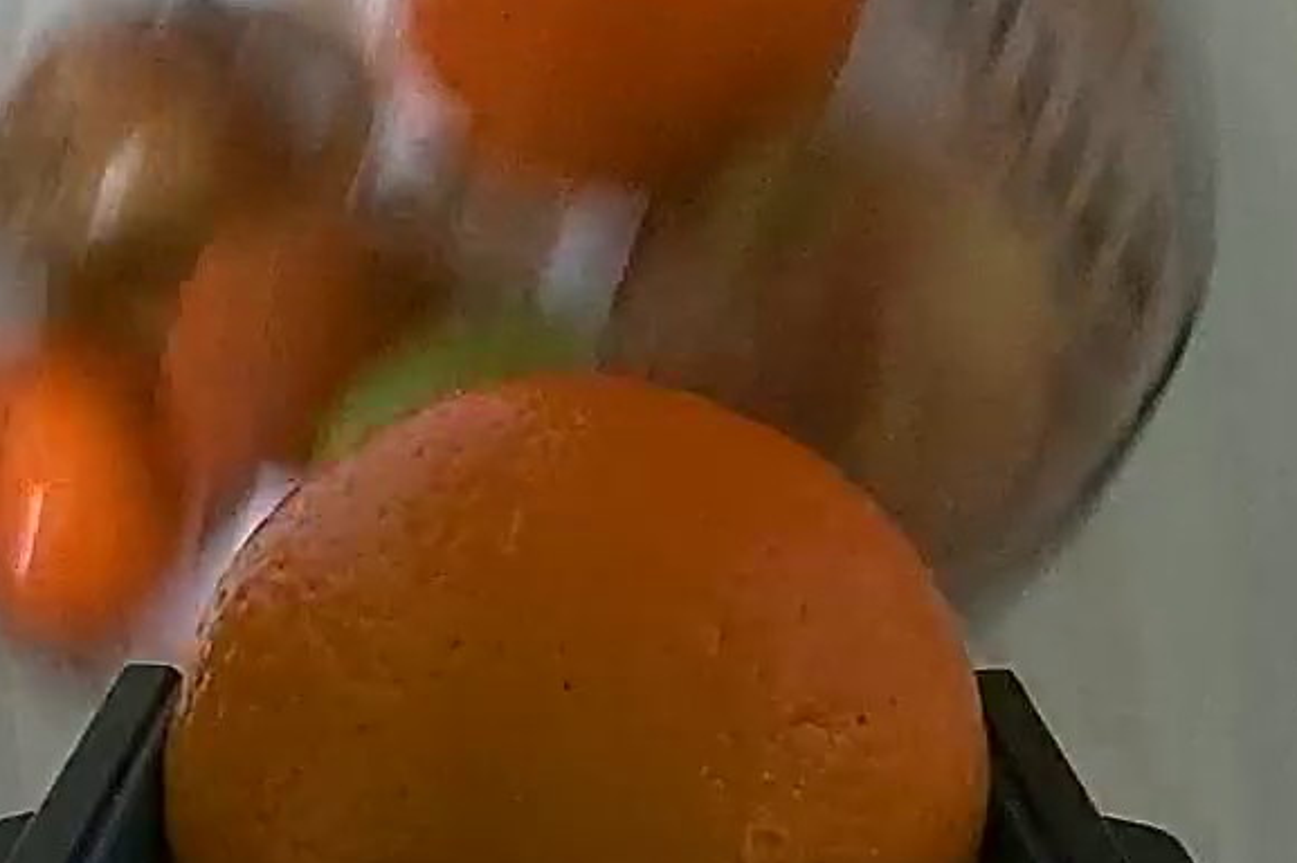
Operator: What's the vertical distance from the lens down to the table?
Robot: It's 247 millimeters up.
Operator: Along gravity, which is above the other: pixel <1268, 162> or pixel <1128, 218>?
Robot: Pixel <1128, 218> is higher.
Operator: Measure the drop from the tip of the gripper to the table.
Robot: The drop is 124 millimeters.
